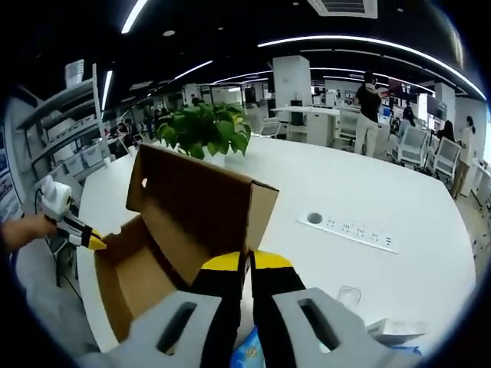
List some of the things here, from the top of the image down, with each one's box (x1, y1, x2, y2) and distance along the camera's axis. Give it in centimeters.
- green potted plant: [157, 103, 251, 159]; 51.7 cm
- white desk: [272, 106, 340, 147]; 257.4 cm
- white office chair: [335, 109, 359, 151]; 232.4 cm
- white office chair: [259, 118, 282, 138]; 269.9 cm
- white power strip: [298, 212, 399, 254]; 30.2 cm

